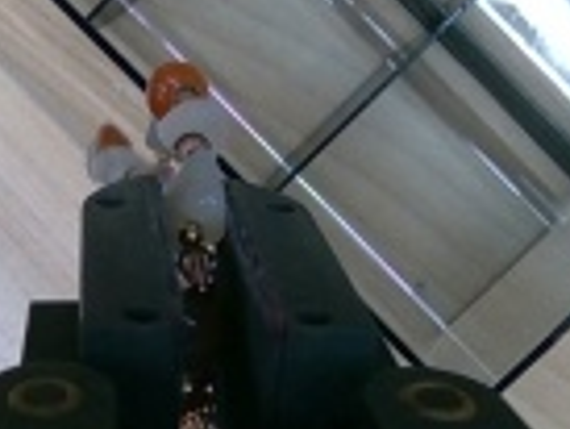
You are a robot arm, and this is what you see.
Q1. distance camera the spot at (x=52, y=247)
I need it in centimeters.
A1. 22.9 cm.

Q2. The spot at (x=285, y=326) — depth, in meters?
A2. About 0.079 m from the camera.

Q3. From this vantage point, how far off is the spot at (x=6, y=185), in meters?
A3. Looks like 0.226 m.

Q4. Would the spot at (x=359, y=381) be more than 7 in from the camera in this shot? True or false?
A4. False

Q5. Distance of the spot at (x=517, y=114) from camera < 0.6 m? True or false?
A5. True

